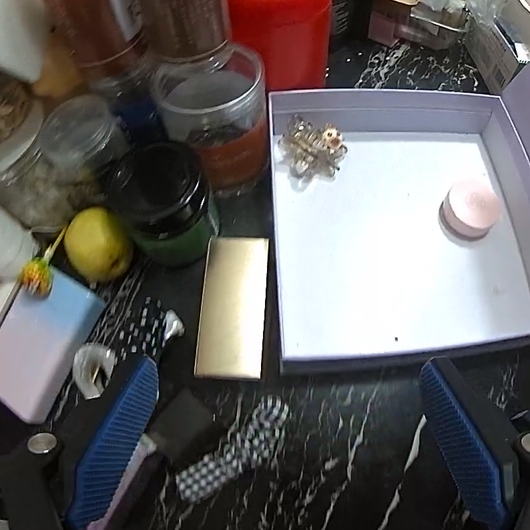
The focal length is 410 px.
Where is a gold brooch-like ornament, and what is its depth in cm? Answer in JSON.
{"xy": [312, 149], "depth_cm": 34.0}
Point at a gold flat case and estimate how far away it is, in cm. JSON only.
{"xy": [231, 309], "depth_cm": 27.4}
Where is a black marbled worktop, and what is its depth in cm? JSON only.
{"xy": [340, 498], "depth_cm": 25.1}
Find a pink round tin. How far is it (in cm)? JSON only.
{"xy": [469, 211], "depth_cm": 31.7}
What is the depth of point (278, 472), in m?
0.260
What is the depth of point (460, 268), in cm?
31.9
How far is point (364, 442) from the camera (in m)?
0.268
